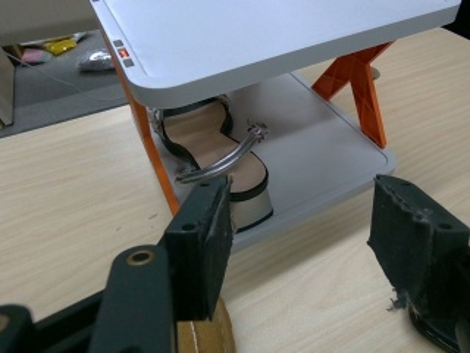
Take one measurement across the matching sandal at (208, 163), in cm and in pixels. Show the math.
Physical size ~ 6.9 cm
Endpoints: (177, 178), (259, 142)
Size in the image = sqrt((259 - 177)**2 + (178 - 142)**2) = 90 px
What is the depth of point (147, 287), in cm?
6.0
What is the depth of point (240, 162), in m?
0.276
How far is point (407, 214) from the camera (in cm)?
8.1
